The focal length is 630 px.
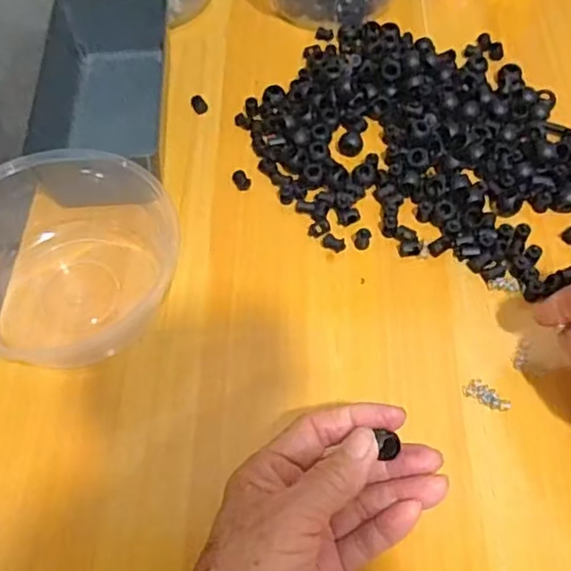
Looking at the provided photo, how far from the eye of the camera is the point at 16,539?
0.32 metres

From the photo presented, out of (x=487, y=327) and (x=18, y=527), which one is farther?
(x=487, y=327)

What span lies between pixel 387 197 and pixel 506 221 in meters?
0.08

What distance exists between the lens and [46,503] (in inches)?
13.19

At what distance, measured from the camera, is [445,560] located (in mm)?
315

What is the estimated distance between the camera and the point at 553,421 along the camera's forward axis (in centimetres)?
35.6

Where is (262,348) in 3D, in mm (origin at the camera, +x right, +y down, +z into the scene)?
(-14, 39, 388)

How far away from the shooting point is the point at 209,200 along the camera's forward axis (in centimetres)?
45.9

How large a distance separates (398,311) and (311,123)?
0.546 ft

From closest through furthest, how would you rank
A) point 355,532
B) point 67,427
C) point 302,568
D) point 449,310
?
point 302,568 → point 355,532 → point 67,427 → point 449,310

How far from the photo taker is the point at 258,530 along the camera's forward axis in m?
0.26

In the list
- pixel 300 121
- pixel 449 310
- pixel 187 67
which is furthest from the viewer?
pixel 187 67

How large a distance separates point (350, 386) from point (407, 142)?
19.2 centimetres

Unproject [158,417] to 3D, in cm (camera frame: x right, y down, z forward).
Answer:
(-7.4, 7.7, 36.3)

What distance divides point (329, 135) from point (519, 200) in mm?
143

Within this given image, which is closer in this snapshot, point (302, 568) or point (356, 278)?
point (302, 568)

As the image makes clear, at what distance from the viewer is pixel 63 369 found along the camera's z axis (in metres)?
0.38

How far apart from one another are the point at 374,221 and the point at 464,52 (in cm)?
19.6

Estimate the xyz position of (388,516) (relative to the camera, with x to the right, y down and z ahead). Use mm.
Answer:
(48, 108, 289)

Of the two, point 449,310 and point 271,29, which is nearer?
point 449,310

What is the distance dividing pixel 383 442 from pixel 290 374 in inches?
3.48

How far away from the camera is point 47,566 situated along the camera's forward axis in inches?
12.49

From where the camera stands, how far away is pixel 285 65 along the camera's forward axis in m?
0.54
